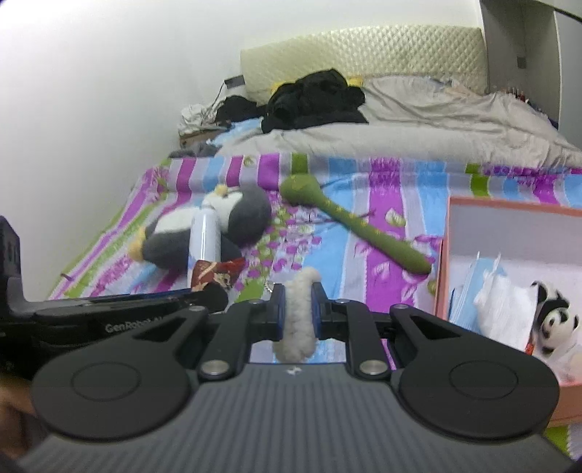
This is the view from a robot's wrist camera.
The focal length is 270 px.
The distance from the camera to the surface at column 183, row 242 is 491 mm.
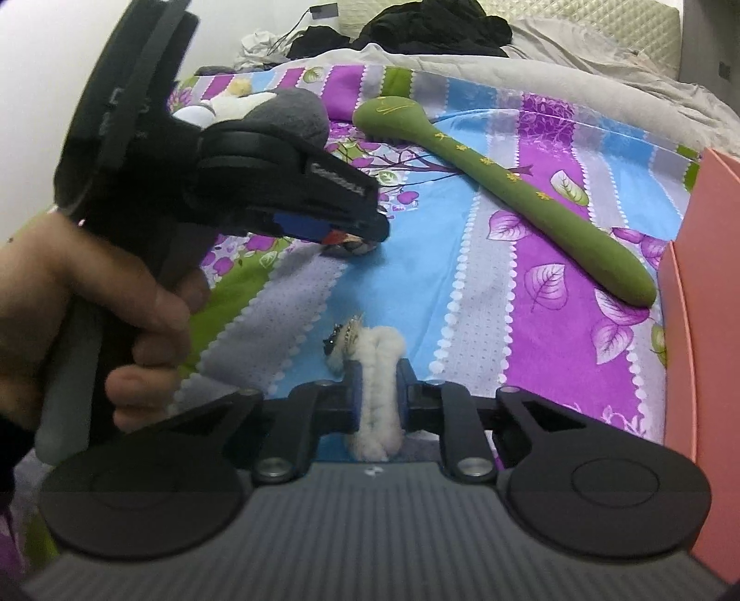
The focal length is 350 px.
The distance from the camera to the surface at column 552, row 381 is 165 mm.
